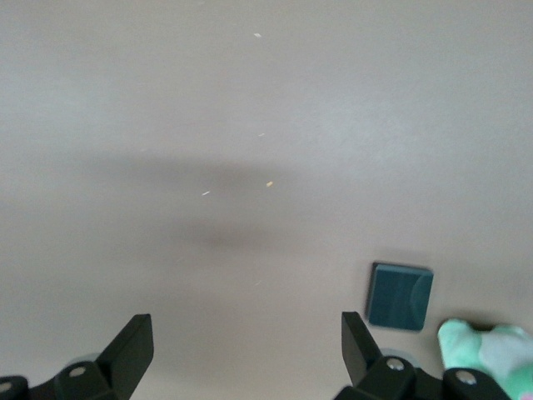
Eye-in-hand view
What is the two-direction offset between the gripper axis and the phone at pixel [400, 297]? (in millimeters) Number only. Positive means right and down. (+180, +88)
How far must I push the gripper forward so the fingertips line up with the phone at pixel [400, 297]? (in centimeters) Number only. 23.0
